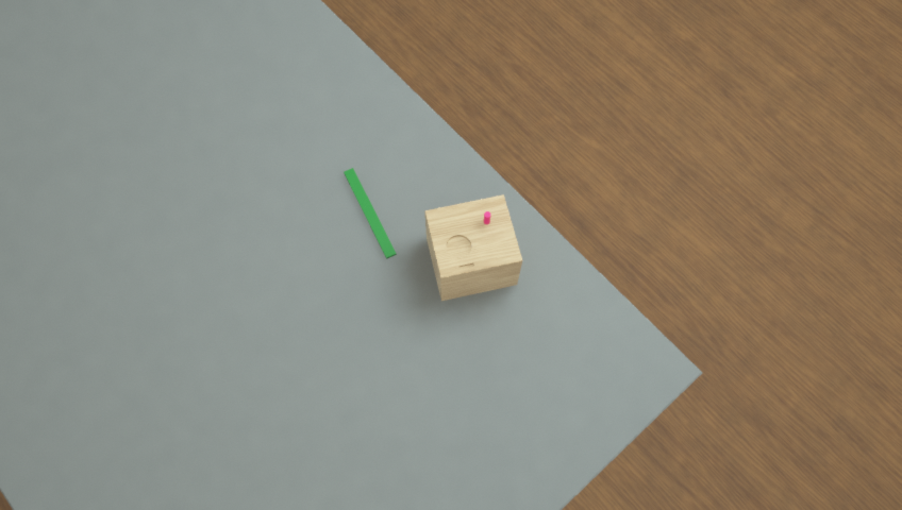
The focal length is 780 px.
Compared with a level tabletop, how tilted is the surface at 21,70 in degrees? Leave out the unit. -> 0
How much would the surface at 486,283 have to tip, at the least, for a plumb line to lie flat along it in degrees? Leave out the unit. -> 0
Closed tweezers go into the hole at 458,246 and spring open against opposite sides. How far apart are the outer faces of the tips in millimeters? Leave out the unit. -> 30
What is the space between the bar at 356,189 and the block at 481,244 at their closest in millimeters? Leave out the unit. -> 42
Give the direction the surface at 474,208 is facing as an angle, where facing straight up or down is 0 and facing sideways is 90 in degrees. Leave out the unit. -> 0
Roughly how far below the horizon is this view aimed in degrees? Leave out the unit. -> 67
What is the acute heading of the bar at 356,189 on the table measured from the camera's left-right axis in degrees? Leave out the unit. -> 64
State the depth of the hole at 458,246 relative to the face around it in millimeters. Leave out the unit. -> 4
